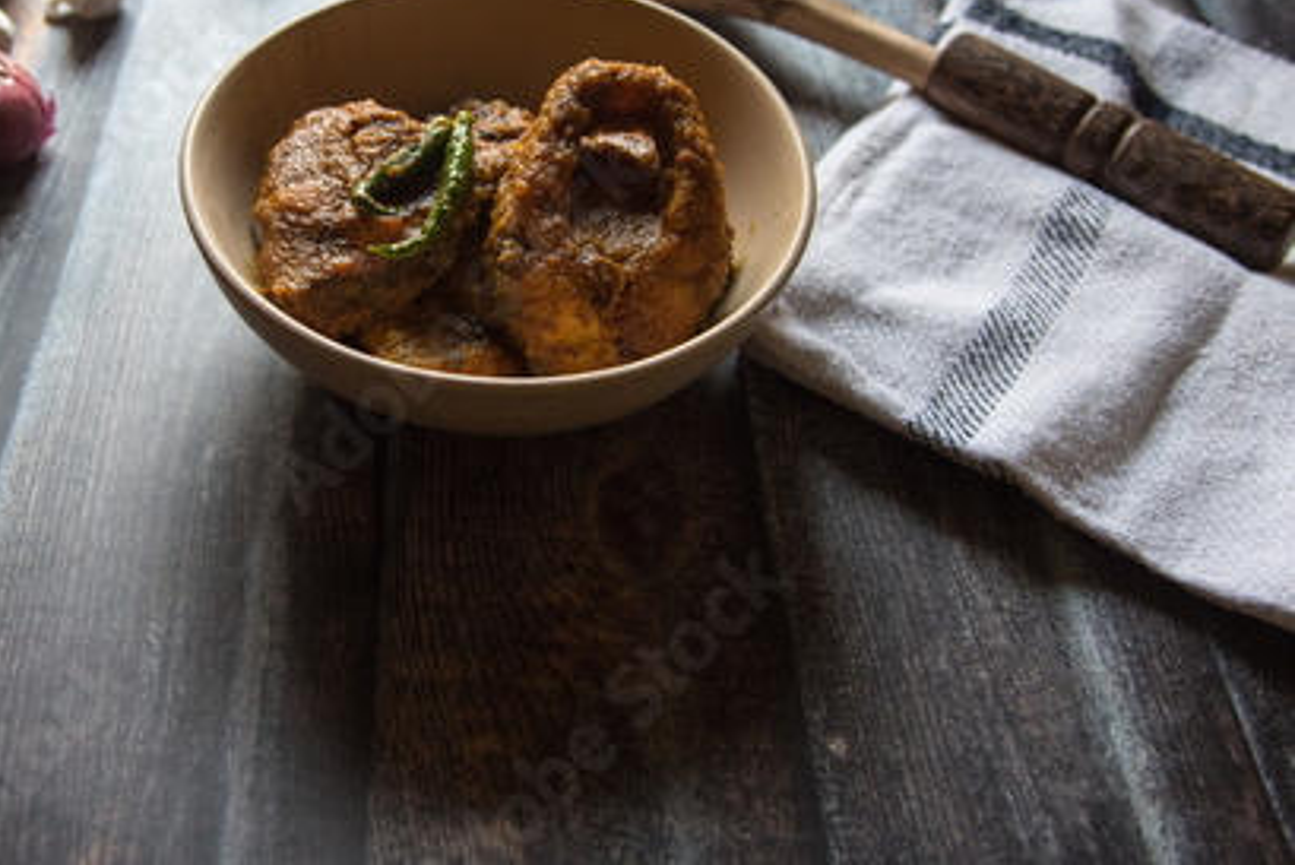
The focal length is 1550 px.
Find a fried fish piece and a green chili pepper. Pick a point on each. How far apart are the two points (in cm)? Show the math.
Fried fish piece: at (609, 220), depth: about 38.9 cm
Green chili pepper: at (444, 191), depth: about 38.6 cm
Offset in the image plane: about 4.2 cm
Depth offset = 38.9 - 38.6 = 0.3 cm
Straight-line distance = sqrt(offset in the image plane^2 + depth offset^2) = sqrt(4.2^2 + 0.3^2) = 4.2 cm
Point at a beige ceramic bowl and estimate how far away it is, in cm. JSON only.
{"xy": [517, 71], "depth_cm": 45.7}
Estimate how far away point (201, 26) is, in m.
0.530
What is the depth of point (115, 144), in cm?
48.5
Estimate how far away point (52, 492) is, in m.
0.393
